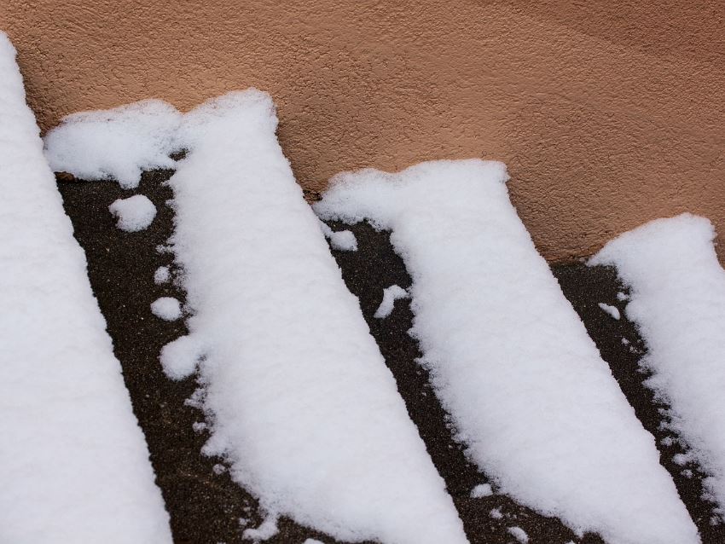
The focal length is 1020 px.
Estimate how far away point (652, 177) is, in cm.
163.2
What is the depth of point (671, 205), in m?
1.65
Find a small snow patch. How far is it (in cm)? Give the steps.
Pixel: (133, 212)
Opposite edges: (111, 213), (155, 211)
Size in the image = √((155 − 111)² + (213 − 211)²) = 44 px
Physical size ≈ 6.0 cm
Distance = focal length × physical size / size in the image = 1020 × 6.0 / 44 = 139.1 cm
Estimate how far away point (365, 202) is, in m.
1.54
